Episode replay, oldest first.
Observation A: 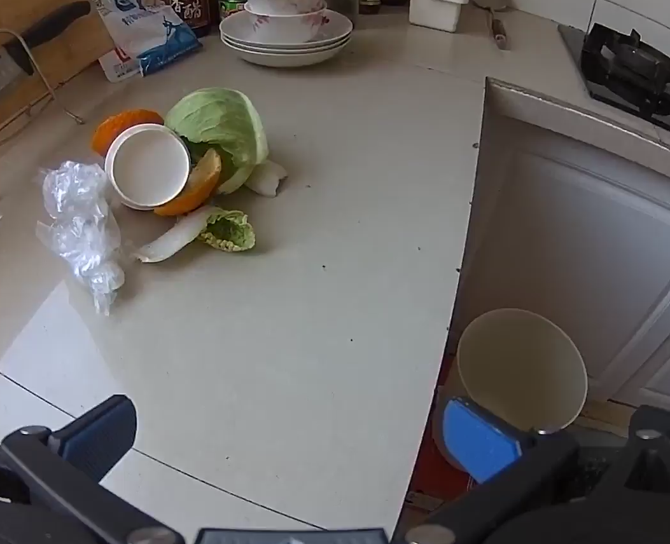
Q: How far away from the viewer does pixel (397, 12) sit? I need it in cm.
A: about 81.5 centimetres
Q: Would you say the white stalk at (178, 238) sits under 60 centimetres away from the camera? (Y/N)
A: Y
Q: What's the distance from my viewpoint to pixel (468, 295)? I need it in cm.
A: about 102.9 centimetres
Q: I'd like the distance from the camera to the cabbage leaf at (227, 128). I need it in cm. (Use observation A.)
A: about 36.9 centimetres
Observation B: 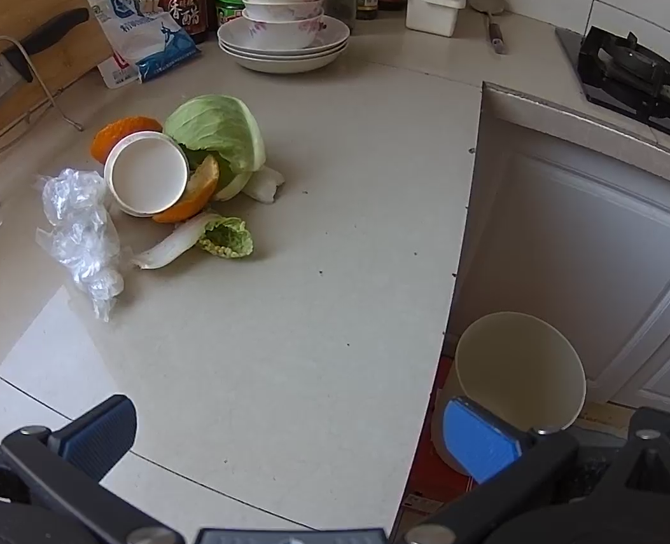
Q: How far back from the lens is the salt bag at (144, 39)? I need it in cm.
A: about 55.4 centimetres
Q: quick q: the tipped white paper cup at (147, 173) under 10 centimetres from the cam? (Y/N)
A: N
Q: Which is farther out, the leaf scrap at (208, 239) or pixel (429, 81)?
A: pixel (429, 81)
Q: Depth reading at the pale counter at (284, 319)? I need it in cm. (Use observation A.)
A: about 31.4 centimetres
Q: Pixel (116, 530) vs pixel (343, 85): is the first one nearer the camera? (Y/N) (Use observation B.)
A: Y
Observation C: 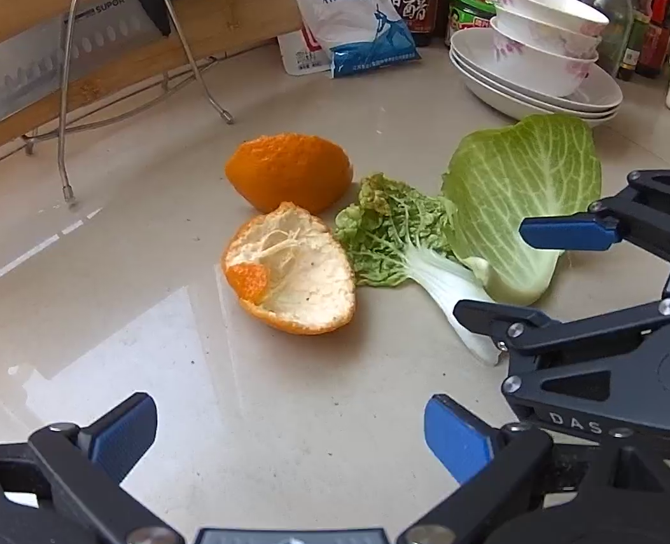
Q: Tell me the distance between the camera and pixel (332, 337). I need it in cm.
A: about 23.1 centimetres
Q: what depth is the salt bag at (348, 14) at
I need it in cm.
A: about 42.0 centimetres
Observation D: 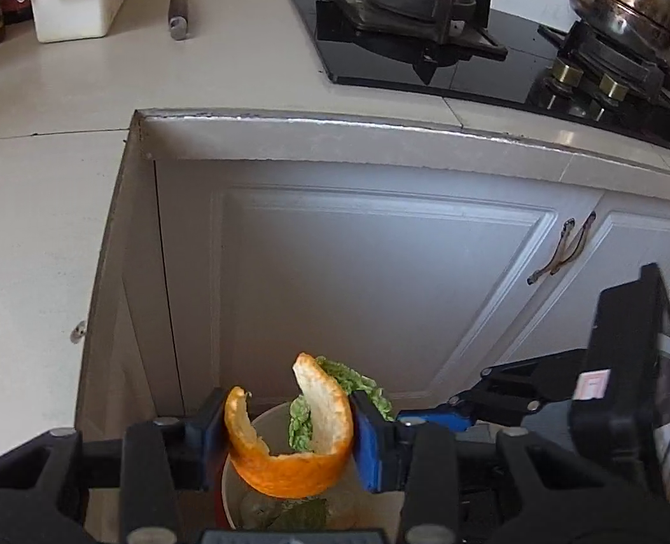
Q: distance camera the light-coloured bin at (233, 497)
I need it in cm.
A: about 54.0 centimetres
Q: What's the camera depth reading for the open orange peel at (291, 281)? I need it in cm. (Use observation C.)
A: about 23.0 centimetres
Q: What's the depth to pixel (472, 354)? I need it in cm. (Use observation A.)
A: about 85.8 centimetres
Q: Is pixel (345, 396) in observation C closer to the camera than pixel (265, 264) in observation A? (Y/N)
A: Y
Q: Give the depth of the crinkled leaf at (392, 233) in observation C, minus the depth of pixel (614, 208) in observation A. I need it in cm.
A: -47.2 centimetres
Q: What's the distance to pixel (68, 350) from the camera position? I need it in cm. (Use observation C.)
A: about 21.1 centimetres
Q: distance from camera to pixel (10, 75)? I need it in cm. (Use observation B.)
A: about 38.0 centimetres
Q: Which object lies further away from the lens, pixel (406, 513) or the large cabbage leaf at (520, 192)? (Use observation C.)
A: the large cabbage leaf at (520, 192)
